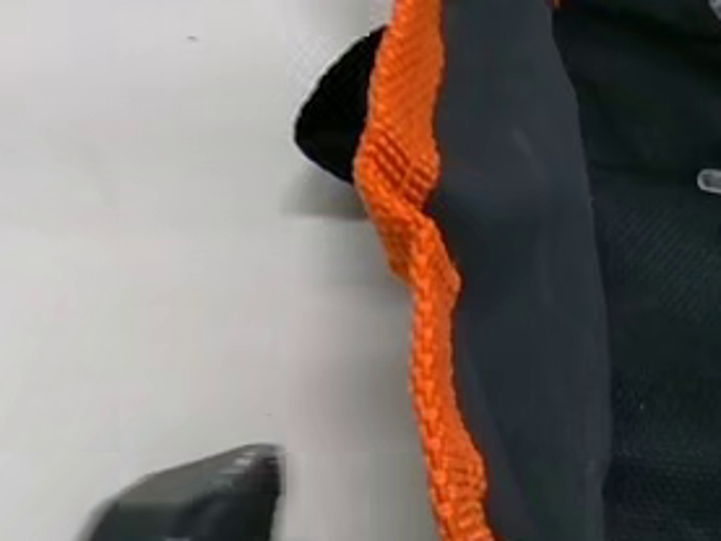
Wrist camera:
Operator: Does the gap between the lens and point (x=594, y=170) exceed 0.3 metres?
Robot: No
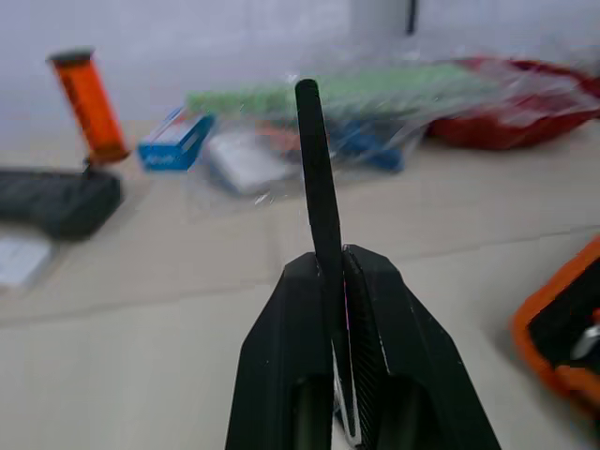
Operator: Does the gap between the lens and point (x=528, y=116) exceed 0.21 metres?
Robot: Yes
